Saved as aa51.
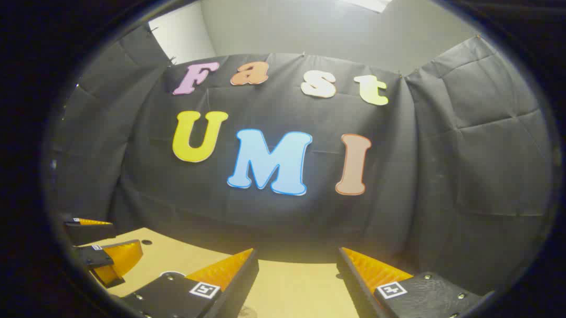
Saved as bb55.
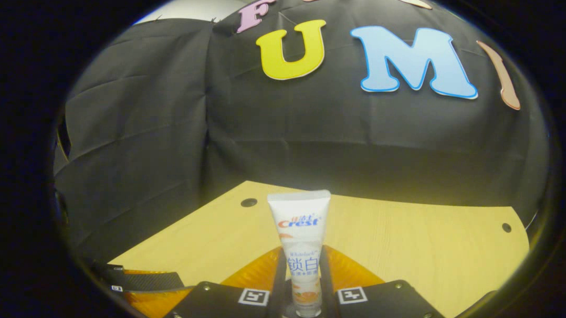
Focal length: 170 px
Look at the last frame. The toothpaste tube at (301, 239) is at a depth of 10.4 cm.
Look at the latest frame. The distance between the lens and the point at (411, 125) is 36.9 cm.
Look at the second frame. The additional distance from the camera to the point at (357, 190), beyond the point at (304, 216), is 41.7 cm.
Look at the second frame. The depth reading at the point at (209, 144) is 88.8 cm.
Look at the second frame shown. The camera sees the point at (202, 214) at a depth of 43.4 cm.
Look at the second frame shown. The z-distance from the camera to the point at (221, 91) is 79.1 cm.
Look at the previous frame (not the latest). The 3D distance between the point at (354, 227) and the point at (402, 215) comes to 25.6 cm.
